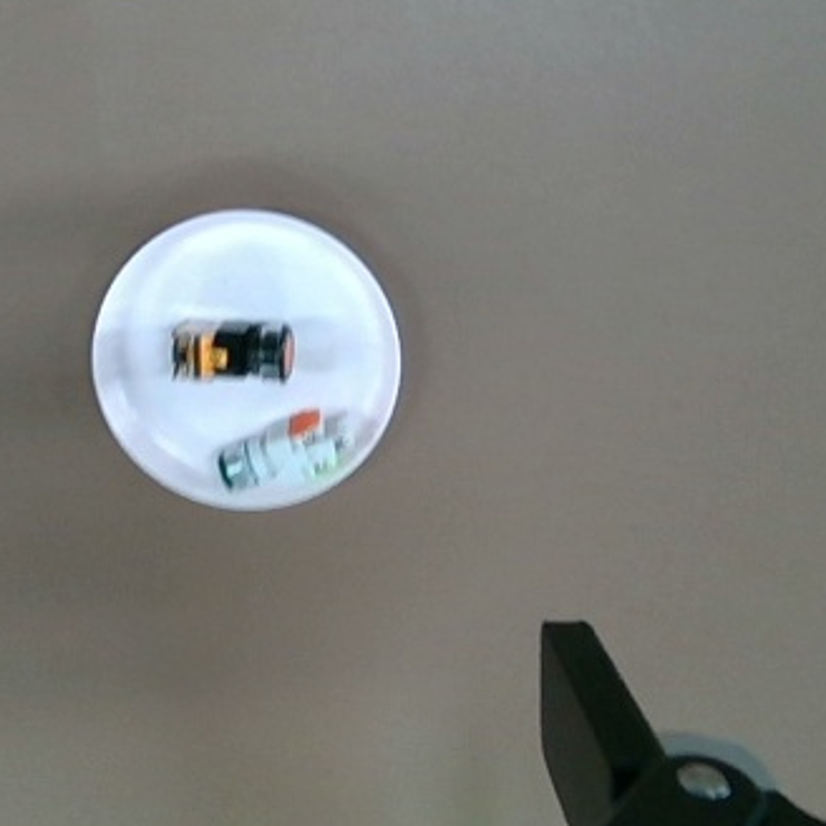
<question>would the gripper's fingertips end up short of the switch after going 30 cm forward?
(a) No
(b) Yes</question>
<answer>b</answer>
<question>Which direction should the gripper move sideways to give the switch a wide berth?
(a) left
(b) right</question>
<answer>b</answer>
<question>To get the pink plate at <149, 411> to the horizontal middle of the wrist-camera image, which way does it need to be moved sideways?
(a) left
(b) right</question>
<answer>b</answer>
